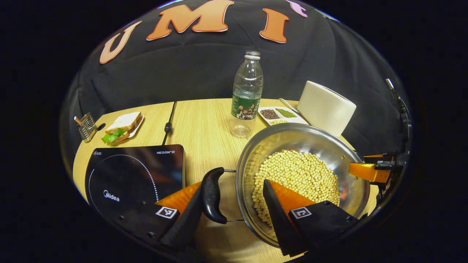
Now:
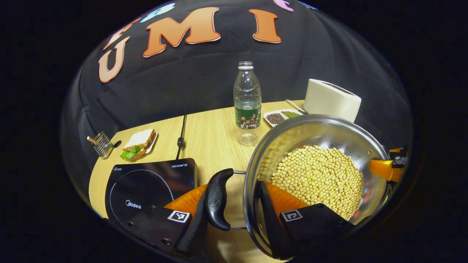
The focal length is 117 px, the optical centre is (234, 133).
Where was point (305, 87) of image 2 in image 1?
[301, 89]
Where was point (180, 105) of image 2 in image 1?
[171, 91]
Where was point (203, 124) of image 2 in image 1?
[194, 112]
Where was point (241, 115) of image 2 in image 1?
[239, 104]
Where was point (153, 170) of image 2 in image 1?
[134, 156]
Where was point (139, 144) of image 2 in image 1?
[122, 126]
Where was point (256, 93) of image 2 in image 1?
[258, 84]
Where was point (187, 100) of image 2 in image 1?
[180, 87]
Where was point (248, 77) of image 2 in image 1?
[253, 66]
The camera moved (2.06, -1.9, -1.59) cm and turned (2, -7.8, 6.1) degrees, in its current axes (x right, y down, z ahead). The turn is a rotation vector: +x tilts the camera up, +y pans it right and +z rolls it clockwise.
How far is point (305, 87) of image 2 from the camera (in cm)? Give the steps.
Match in image 1: (301, 89)
Lens distortion: too large to triangulate
Estimated depth ≈ 51.4 cm
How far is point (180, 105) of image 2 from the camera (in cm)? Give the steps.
Match in image 1: (171, 91)
Lens distortion: too large to triangulate
Estimated depth ≈ 51.0 cm
